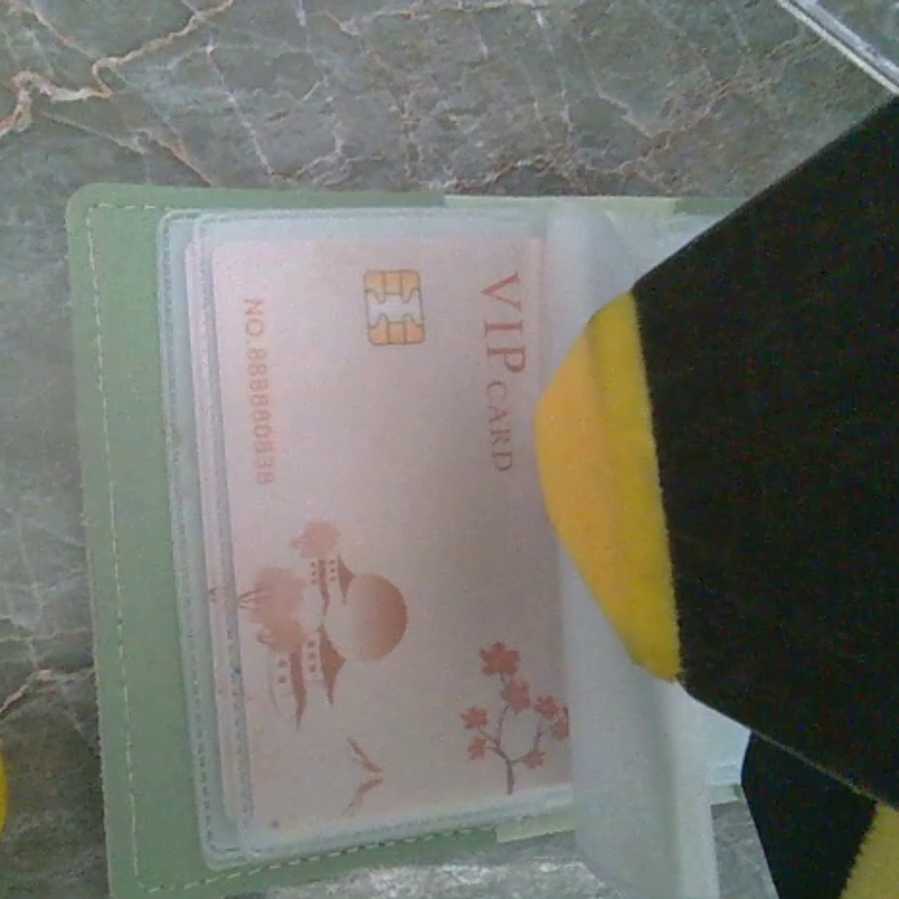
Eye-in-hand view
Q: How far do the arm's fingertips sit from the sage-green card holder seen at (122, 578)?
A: approximately 4.1 centimeters
